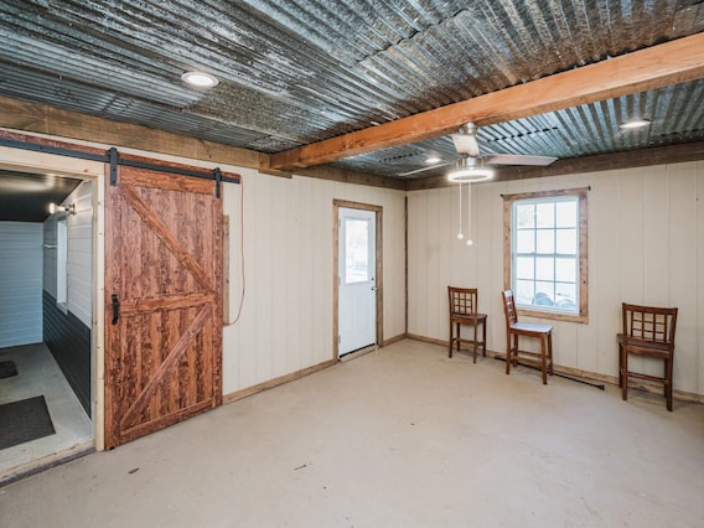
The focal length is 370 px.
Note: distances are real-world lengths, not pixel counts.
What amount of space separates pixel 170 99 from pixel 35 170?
1.13m

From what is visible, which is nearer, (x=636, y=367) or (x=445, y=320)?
(x=636, y=367)

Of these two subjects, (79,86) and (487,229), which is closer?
(79,86)

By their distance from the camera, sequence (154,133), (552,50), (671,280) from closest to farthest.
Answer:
(552,50), (154,133), (671,280)

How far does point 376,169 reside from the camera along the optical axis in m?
5.08

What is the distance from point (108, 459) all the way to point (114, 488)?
0.44 metres

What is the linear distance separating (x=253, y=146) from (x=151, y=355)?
7.24 ft

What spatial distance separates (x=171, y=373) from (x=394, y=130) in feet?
9.33

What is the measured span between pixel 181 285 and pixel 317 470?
1954 mm

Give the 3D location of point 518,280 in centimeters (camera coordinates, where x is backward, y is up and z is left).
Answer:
(-513, -23, -227)

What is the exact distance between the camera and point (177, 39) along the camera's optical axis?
180cm

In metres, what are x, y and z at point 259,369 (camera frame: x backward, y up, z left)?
(-4.06, -1.17, 1.02)

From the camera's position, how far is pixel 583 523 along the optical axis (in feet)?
7.10

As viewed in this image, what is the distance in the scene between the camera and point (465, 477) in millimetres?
2574

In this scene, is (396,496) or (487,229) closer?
(396,496)

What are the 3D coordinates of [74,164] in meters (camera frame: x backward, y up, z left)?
(-2.72, 0.75, 2.08)

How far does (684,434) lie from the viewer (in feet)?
10.5

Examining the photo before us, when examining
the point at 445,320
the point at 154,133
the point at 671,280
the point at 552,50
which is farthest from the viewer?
the point at 445,320

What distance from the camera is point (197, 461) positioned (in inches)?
107

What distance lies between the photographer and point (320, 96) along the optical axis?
2.51 metres

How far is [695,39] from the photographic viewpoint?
1.81 meters

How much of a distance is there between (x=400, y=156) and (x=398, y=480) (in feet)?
10.7

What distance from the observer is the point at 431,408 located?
3672 mm
